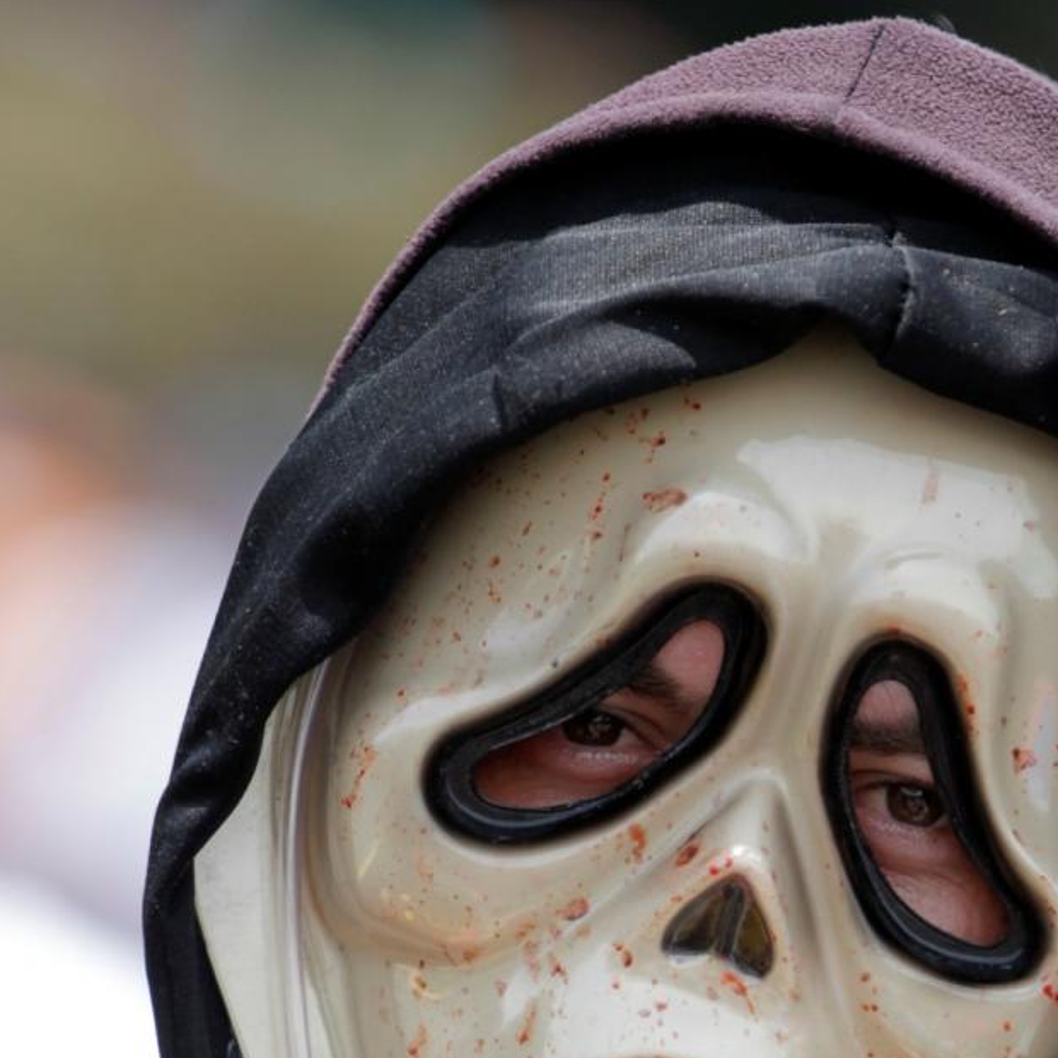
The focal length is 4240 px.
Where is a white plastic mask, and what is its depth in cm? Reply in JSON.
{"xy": [680, 954], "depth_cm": 80.7}
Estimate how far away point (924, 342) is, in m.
0.791
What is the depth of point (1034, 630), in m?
0.811
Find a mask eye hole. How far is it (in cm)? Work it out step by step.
Location: (603, 726)
Endpoints: (442, 821), (760, 627)
Apparent size = sqrt((760 - 442)^2 + (821 - 627)^2) = 373 px
Actual size ≈ 7.1 cm
Distance from the camera = focal length * actual size / apparent size = 4240 * 7.1 / 373 = 80.7 cm
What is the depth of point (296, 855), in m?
0.832
